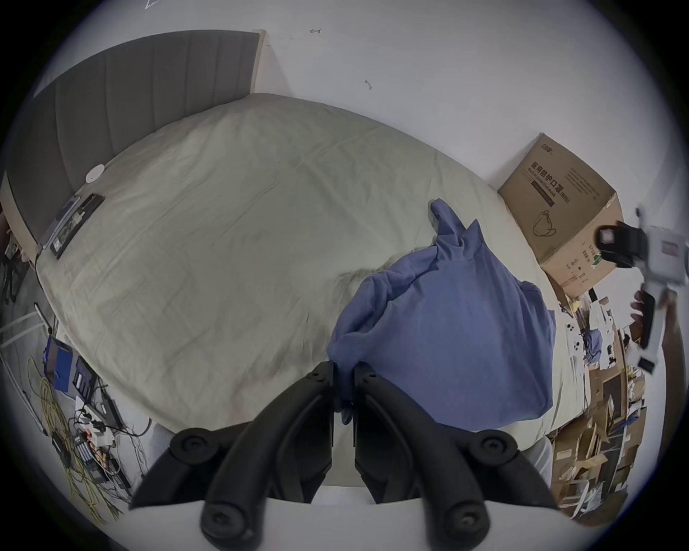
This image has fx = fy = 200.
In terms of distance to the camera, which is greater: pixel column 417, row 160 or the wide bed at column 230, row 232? Pixel column 417, row 160
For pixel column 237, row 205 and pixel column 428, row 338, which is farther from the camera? Pixel column 237, row 205
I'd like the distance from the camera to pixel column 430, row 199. Around 44.2 cm
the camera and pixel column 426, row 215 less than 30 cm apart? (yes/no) No
